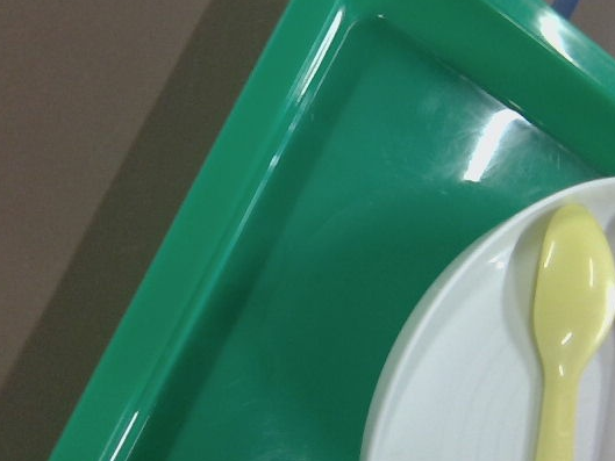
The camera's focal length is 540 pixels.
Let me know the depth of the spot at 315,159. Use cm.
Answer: Approx. 19.3 cm
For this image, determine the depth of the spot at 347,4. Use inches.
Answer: Approx. 6.8 in
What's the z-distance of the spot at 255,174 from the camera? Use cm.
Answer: Approx. 15.9 cm
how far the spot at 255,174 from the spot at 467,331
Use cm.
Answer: Approx. 8.0 cm
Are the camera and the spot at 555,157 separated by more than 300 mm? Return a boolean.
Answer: False
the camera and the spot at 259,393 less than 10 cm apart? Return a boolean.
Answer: False
